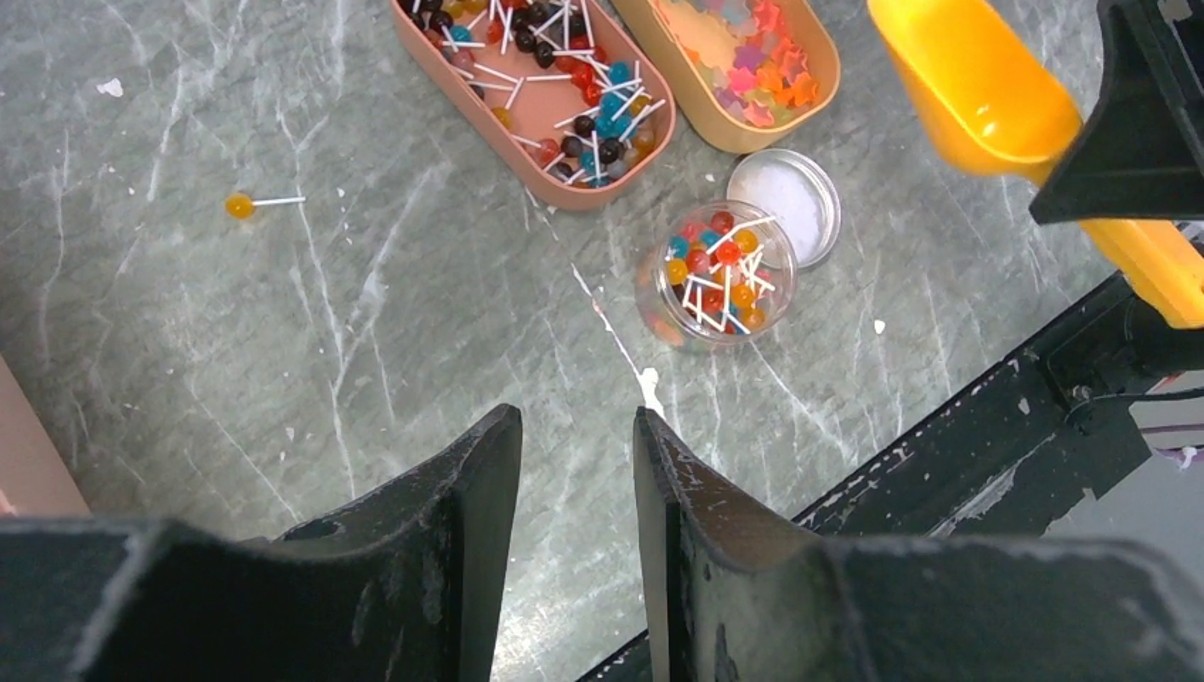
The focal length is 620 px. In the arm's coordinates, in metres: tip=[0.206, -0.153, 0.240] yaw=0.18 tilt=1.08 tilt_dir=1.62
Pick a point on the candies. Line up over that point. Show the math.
Candies: pixel (714, 262)
Where the gripper would land: (503, 437)
Offset right in the image ≈ 0.114 m
Offset up in the image ≈ 0.102 m
Image right, in the arm's axes = (cos(yaw), sin(yaw)) = (cos(0.18), sin(0.18)) = (0.984, 0.179)
Image up, in the arm's axes = (-sin(yaw), cos(yaw)) = (-0.179, 0.984)
Move = offset right * image right + offset up * image up = 0.114 * (0.984, 0.179) + 0.102 * (-0.179, 0.984) = (0.094, 0.121) m
New position = tip + move = (0.206, -0.153) + (0.094, 0.121) = (0.300, -0.032) m
Length of the move = sqrt(0.094^2 + 0.121^2) = 0.153 m
Lined up already (within 0.02 m)? 0.153 >= 0.02, so no
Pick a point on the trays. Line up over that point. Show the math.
Trays: pixel (567, 199)
Where the gripper would land: (503, 437)
Offset right in the image ≈ 0.031 m
Offset up in the image ≈ 0.144 m
Image right, in the arm's axes = (cos(yaw), sin(yaw)) = (cos(0.18), sin(0.18)) = (0.984, 0.179)
Image up, in the arm's axes = (-sin(yaw), cos(yaw)) = (-0.179, 0.984)
Move = offset right * image right + offset up * image up = 0.031 * (0.984, 0.179) + 0.144 * (-0.179, 0.984) = (0.005, 0.147) m
New position = tip + move = (0.206, -0.153) + (0.005, 0.147) = (0.211, -0.006) m
Length of the move = sqrt(0.005^2 + 0.147^2) = 0.147 m
Lined up already (within 0.02 m)? 0.147 >= 0.02, so no
